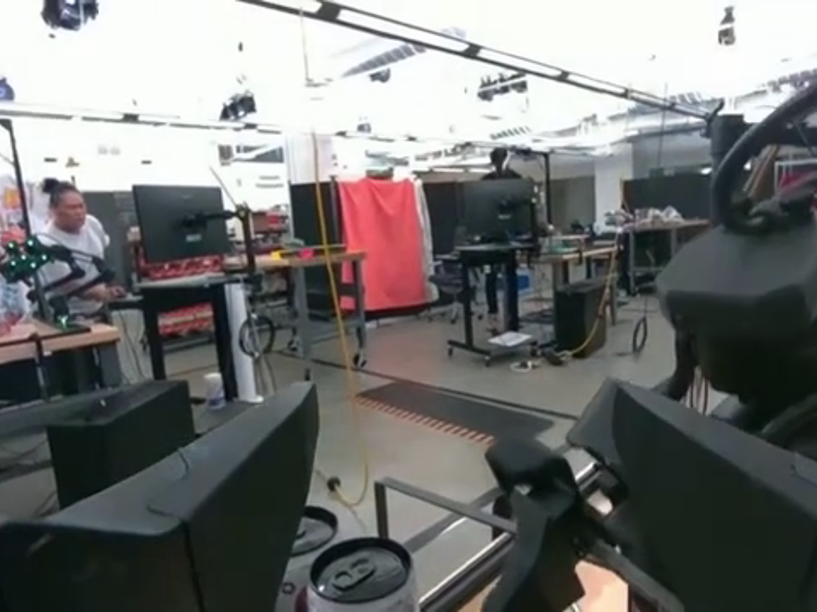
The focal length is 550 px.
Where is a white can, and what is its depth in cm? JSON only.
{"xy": [361, 572], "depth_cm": 28.3}
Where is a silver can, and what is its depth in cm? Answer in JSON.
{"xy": [319, 526], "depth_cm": 33.2}
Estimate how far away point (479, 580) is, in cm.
56.2
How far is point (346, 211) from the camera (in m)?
5.26
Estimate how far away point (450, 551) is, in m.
2.03
